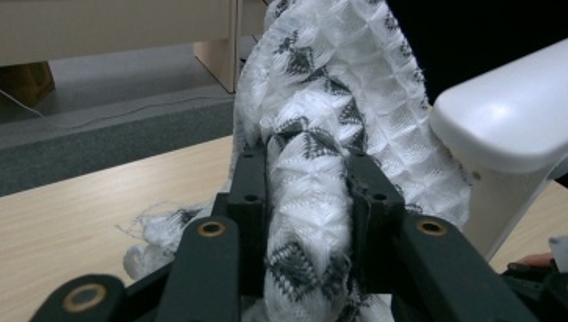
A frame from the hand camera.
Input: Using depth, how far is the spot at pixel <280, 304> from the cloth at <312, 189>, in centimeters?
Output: 2.7 cm
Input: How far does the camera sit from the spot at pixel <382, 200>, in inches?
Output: 3.0 in
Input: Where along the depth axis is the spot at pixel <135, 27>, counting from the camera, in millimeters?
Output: 1416 mm
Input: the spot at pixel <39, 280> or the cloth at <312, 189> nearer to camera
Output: the cloth at <312, 189>
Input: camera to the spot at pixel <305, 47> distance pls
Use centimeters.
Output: 11.2 cm
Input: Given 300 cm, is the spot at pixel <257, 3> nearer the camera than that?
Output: yes
